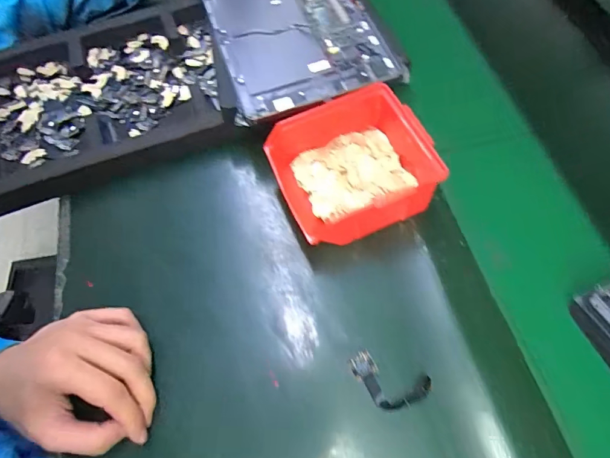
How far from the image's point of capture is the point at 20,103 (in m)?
0.455

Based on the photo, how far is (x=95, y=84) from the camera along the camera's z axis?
18.47 inches

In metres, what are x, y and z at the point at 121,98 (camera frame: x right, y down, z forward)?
(-0.213, -0.152, 0.462)

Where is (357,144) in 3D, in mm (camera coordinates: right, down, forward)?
(55, -89, 415)

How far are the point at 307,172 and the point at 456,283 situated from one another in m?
0.181

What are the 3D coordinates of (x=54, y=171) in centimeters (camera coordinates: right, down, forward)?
(-26.2, -6.0, 41.6)

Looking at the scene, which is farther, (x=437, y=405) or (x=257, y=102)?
(x=257, y=102)

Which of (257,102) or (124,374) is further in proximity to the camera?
(257,102)

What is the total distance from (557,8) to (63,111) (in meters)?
0.773

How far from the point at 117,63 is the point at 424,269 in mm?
433

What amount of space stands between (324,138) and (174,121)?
0.558 feet

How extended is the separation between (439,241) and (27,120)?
467 mm

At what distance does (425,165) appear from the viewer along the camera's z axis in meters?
0.398

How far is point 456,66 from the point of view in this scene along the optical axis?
0.569 meters

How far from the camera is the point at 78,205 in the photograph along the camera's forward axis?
41.8 centimetres

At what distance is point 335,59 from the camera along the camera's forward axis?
425mm

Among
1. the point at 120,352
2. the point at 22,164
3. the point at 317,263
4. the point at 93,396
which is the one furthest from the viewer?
the point at 22,164

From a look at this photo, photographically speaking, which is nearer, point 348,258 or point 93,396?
point 93,396

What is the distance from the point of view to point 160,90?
46.7 centimetres

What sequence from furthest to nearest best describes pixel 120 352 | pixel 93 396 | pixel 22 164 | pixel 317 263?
pixel 22 164 → pixel 317 263 → pixel 120 352 → pixel 93 396

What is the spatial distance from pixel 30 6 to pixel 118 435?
511 millimetres

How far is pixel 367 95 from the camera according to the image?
389mm

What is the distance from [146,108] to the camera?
1.502ft
